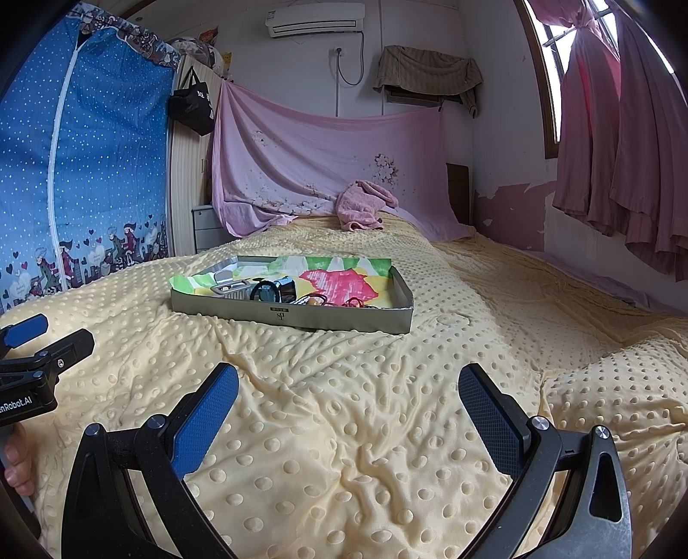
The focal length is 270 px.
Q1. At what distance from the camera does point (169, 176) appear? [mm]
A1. 1166

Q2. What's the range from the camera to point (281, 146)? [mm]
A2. 1624

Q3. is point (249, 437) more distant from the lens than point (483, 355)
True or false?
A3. false

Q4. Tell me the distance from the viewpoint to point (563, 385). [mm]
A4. 214

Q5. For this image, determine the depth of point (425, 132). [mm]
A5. 1638

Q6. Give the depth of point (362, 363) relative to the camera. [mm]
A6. 256

